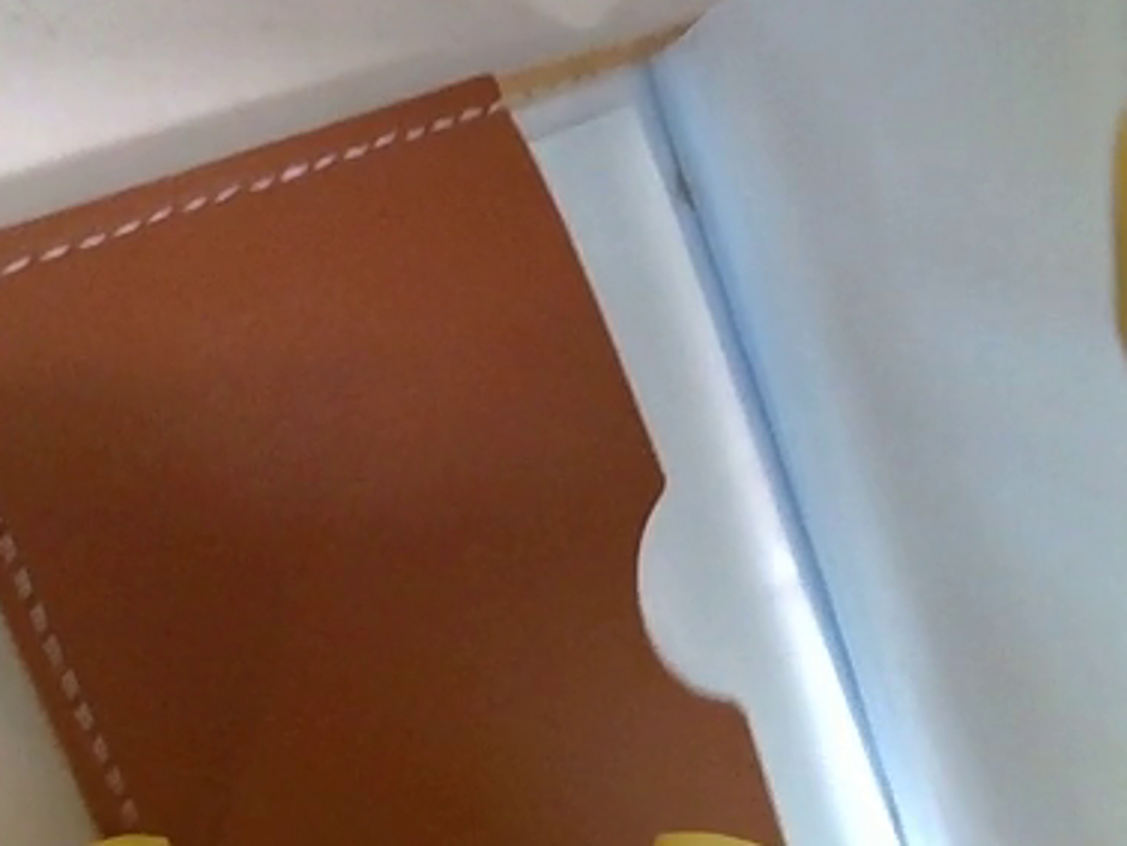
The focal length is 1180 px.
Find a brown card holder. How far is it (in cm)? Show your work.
Location: (288, 443)
Edges: (85, 794), (635, 574)
Span in pixels = √((635 - 85)² + (794 - 574)²) = 592 px
Actual span ≈ 5.7 cm
Depth = focal length · actual span / span in pixels = 1180 · 5.7 / 592 = 11.4 cm
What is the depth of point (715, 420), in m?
0.123
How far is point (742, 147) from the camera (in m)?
0.115
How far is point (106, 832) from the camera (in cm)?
10.0
